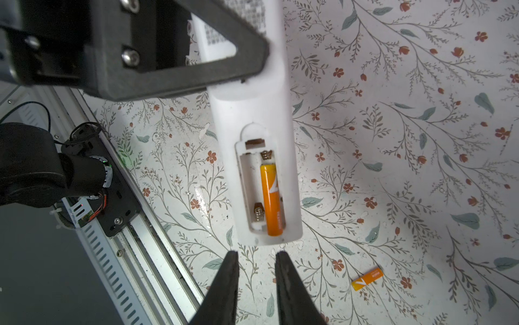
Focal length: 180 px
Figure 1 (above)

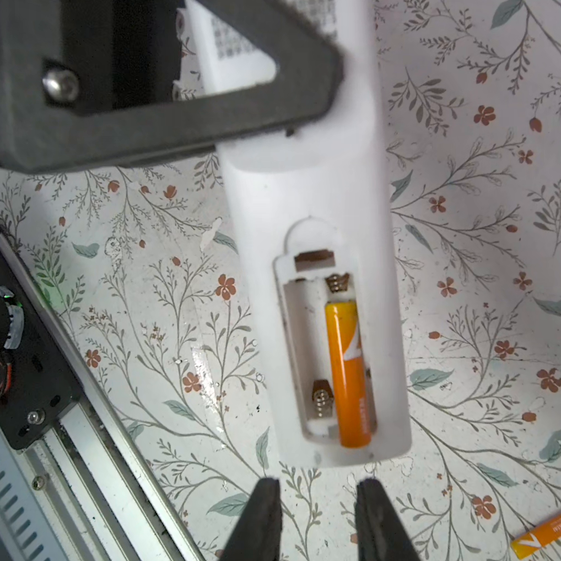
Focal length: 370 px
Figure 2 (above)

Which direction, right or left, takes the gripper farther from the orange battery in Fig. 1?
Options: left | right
left

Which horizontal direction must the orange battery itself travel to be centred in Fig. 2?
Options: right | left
left

